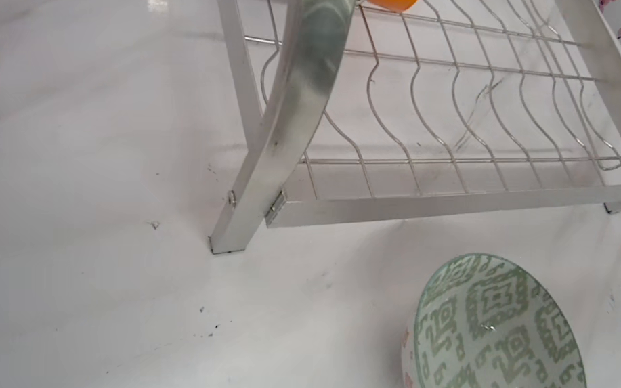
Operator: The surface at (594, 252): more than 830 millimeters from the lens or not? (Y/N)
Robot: N
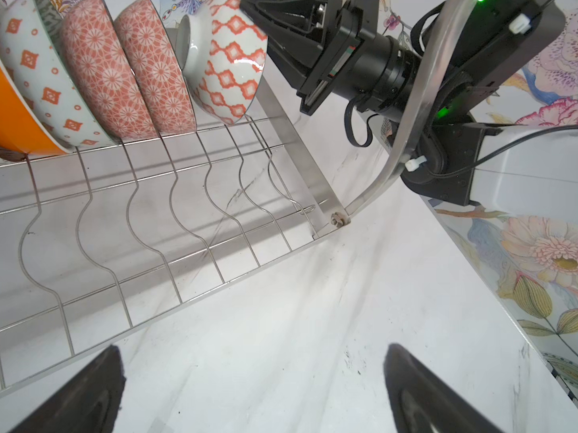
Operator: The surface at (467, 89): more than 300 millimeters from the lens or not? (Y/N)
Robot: N
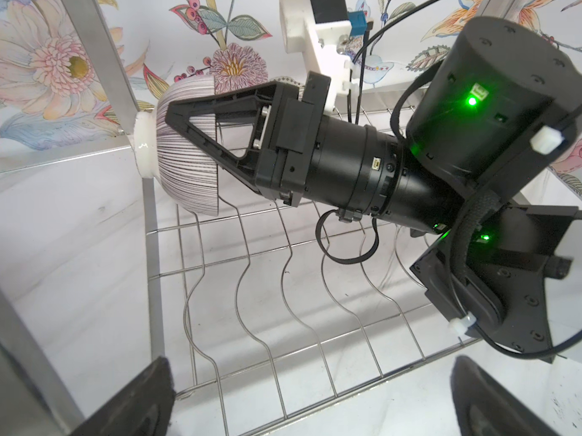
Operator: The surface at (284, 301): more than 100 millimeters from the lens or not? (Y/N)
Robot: Y
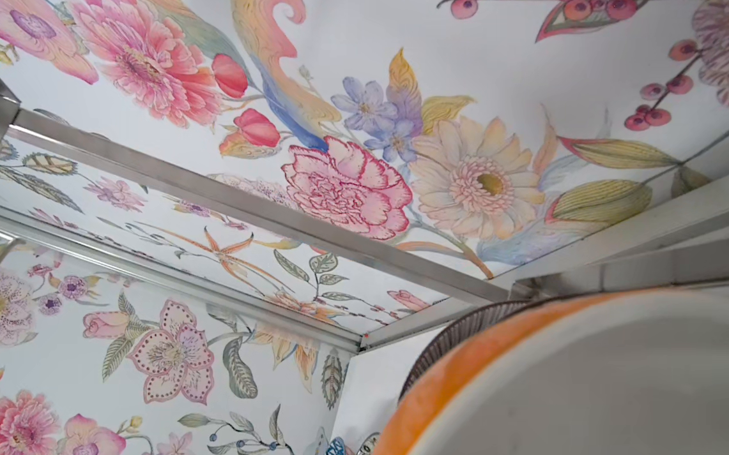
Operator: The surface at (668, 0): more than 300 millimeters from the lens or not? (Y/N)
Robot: N
